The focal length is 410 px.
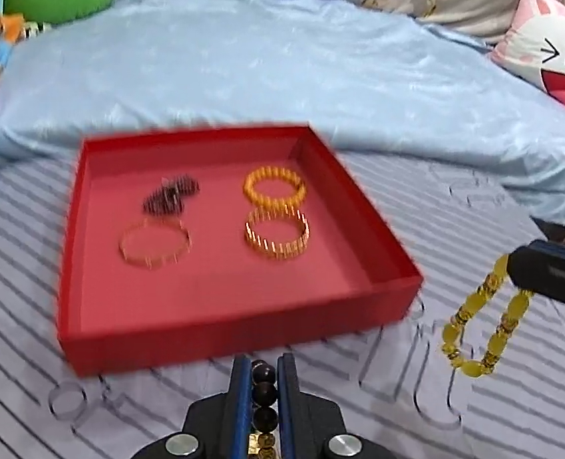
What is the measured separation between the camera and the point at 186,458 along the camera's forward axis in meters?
0.071

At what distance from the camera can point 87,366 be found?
0.221 metres

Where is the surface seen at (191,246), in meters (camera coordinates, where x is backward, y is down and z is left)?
(-0.337, 0.014, 0.076)

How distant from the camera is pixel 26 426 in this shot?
0.639ft

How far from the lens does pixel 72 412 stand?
210mm

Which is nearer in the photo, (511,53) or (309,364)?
(309,364)

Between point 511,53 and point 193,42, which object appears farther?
point 511,53

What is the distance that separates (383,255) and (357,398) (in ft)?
0.383

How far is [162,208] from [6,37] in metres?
0.582

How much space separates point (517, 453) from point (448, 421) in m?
0.062

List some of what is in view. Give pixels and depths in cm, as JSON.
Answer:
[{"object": "red tray", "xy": [220, 336], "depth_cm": 23.9}]

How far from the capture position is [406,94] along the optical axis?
2.019ft

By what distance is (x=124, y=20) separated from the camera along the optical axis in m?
0.780

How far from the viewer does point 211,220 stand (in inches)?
14.37

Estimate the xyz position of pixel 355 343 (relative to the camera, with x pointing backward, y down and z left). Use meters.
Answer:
(-0.282, 0.081, -0.053)

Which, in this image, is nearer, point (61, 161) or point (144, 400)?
point (144, 400)

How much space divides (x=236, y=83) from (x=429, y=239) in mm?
330

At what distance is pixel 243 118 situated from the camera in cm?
45.9
